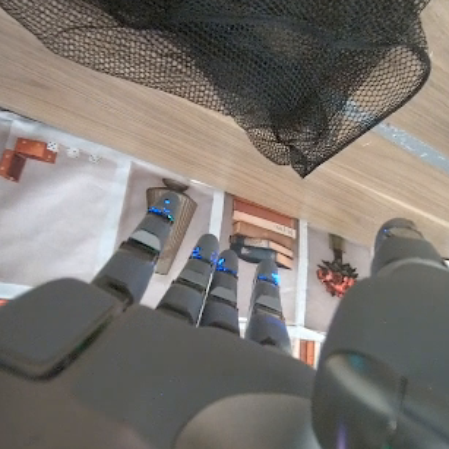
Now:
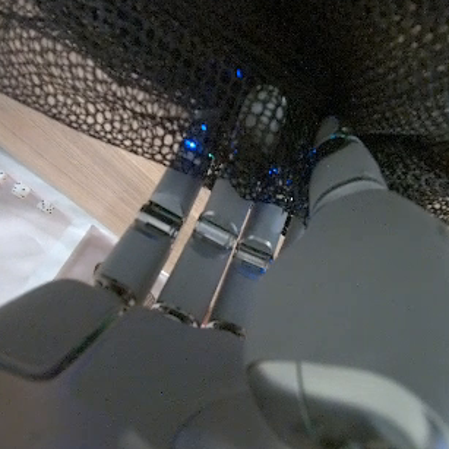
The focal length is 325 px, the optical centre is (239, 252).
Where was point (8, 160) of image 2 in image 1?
[54, 132]
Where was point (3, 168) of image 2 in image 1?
[54, 140]
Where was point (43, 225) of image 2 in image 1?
[98, 173]
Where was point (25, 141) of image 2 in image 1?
[68, 109]
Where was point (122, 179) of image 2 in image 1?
[151, 108]
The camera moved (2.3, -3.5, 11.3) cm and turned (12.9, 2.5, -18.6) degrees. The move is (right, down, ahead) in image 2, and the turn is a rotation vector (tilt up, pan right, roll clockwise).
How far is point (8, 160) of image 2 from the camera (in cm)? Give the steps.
In image 1: (54, 132)
Lens distortion: small, but non-square pixels can throw off triangulation
Estimated depth ≈ 34.7 cm
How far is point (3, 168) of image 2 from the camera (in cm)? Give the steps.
In image 1: (54, 140)
Lens distortion: small, but non-square pixels can throw off triangulation
Estimated depth ≈ 34.4 cm
